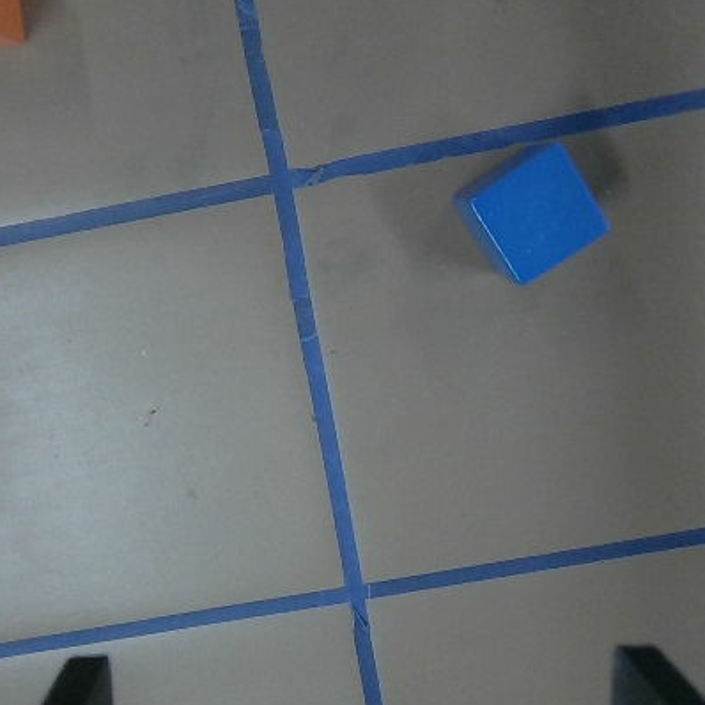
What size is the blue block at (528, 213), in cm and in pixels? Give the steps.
Physical span ≈ 5.4 cm
Endpoints: (481, 244), (583, 180)
Span in the image = √((583 - 481)² + (244 - 180)²) = 120 px
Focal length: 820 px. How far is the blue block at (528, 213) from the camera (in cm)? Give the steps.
Distance = focal length × physical span / span in the image = 820 × 5.4 / 120 = 36.9 cm
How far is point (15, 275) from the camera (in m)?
0.445
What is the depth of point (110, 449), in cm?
46.6
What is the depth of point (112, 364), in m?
0.455
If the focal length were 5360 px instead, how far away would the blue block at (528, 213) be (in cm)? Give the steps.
Distance = focal length × physical span / span in the image = 5360 × 5.4 / 120 = 241.2 cm
